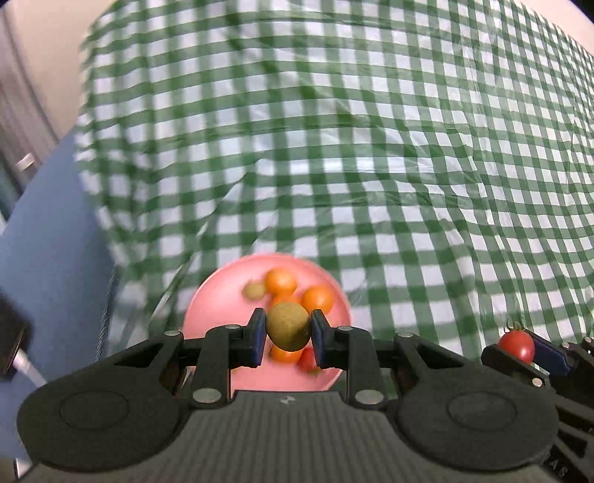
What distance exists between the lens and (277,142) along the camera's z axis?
48.7cm

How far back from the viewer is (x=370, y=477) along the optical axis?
3.4 centimetres

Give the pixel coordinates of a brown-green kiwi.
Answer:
(288, 325)

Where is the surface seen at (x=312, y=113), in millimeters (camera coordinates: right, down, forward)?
(41, -244, 462)

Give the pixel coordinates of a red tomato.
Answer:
(307,359)

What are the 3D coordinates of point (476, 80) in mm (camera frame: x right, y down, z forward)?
(428, -382, 435)

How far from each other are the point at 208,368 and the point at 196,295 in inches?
10.79

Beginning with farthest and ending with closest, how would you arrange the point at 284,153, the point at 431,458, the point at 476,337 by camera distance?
the point at 284,153
the point at 476,337
the point at 431,458

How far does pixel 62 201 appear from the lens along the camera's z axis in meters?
0.270

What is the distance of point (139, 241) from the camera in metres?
0.372

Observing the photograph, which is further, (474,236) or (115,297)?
(474,236)

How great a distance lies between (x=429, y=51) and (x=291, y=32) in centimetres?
29.8

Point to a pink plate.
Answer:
(208, 308)

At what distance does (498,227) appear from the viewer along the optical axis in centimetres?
40.3

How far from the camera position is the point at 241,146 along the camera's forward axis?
0.479 metres

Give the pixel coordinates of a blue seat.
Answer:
(48,238)

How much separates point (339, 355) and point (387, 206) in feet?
1.265

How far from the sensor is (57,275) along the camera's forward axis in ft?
0.750

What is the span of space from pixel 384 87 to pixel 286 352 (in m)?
0.499

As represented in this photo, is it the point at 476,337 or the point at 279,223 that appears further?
the point at 279,223

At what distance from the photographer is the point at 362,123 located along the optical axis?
457 mm
